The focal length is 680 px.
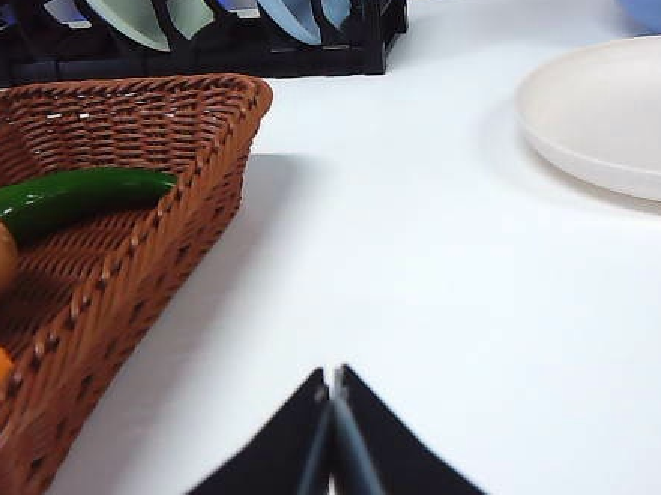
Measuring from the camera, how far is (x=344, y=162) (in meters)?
0.448

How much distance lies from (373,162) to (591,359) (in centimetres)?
21.4

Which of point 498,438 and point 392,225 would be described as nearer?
point 498,438

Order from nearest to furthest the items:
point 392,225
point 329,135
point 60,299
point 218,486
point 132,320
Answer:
point 218,486 → point 132,320 → point 60,299 → point 392,225 → point 329,135

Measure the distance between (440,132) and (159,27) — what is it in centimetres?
29.3

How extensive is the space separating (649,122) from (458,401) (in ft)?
0.842

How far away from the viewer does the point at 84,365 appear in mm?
263

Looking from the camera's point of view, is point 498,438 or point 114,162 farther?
point 114,162

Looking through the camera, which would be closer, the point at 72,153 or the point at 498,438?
the point at 498,438

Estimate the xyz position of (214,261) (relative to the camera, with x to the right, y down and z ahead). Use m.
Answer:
(-0.064, 0.008, 0.369)

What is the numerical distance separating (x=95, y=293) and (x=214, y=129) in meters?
0.189

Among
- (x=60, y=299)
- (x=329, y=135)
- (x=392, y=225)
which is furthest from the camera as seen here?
(x=329, y=135)

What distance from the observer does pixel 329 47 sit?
0.580 m

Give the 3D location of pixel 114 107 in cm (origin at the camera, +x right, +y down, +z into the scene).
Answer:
(-13.5, -8.8, 42.5)

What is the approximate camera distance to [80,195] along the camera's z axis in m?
0.372

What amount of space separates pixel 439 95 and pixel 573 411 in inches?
12.82

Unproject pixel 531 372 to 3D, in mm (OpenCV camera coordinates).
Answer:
(80, 50, 269)

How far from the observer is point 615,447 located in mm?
234

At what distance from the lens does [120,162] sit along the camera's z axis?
434mm

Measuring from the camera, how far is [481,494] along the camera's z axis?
8.4 cm

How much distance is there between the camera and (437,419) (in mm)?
256

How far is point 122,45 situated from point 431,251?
409 millimetres

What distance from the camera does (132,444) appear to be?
0.268 meters
